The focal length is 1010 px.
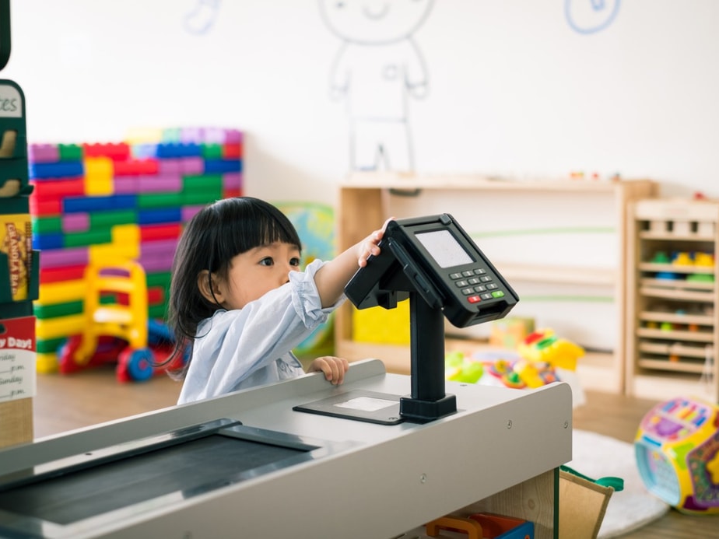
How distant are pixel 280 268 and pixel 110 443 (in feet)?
2.10

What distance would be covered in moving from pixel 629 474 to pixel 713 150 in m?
1.74

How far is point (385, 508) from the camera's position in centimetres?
120

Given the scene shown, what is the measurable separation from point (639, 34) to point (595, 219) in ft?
2.69

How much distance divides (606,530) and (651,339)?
1.81 m

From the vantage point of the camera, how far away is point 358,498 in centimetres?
117

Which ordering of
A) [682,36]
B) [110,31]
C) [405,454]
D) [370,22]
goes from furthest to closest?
[110,31]
[370,22]
[682,36]
[405,454]

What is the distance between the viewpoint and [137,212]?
16.4ft

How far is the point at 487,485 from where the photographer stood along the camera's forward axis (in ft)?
4.50

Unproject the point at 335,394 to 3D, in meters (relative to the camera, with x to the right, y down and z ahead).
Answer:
(-0.04, 0.19, 1.56)

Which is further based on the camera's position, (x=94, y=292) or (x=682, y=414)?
(x=94, y=292)

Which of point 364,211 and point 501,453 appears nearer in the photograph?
point 501,453

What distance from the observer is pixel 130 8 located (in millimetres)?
6006

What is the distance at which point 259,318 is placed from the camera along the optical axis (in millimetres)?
1561

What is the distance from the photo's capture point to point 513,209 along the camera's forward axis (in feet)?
15.5

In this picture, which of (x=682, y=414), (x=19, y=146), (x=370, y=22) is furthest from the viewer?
(x=370, y=22)

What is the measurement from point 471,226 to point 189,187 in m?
1.48

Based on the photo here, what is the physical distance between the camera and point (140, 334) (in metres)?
4.59

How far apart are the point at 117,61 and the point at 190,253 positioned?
4557 millimetres

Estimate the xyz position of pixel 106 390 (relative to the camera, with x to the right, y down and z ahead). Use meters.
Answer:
(-1.06, 0.51, 4.25)

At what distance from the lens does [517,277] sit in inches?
175

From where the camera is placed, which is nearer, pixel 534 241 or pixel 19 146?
pixel 19 146

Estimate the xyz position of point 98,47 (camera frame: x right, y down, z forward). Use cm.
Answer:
(-159, -136, 619)
